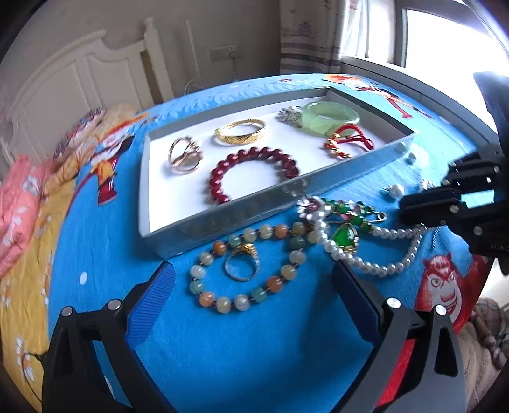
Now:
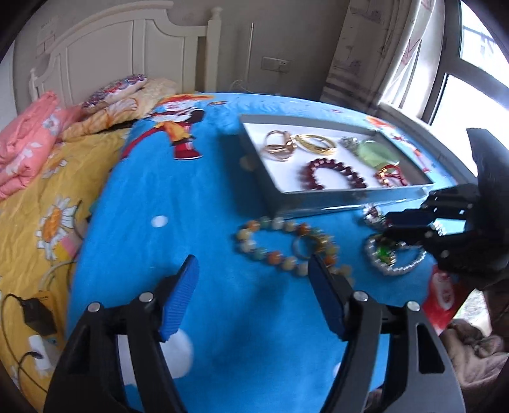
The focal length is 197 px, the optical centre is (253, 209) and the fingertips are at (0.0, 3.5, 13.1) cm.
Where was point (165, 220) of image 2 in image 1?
[86, 277]
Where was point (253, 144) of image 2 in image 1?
[140, 172]
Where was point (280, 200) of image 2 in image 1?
[152, 242]
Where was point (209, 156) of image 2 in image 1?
[123, 192]
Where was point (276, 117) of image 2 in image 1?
[190, 118]
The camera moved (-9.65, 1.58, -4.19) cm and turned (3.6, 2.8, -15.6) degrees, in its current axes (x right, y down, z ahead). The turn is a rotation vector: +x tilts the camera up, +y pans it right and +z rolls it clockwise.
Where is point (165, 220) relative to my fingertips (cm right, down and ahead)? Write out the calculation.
Same point in image 1: (86, 277)
Lens distortion: too large to triangulate
Estimated depth ~ 15.4 cm
Right of the camera ~ -7.5 cm
Down from the camera ~ 0.9 cm
Offset = (right, down, depth) - fingertips = (-7.5, 0.9, 15.4) - (0.0, 3.5, 13.1) = (-7.5, -2.6, 2.3) cm
Would closing now pinch that exact spot? no
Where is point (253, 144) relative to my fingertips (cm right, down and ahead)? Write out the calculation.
Same point in image 1: (140, 172)
Lens distortion: too large to triangulate
Estimated depth ~ 19.4 cm
Right of the camera ~ -0.1 cm
Down from the camera ~ -6.7 cm
Offset = (right, down, depth) - fingertips = (-0.1, -6.7, 19.4) - (0.0, 3.5, 13.1) = (-0.1, -10.2, 6.3) cm
Would closing now pinch that exact spot? no
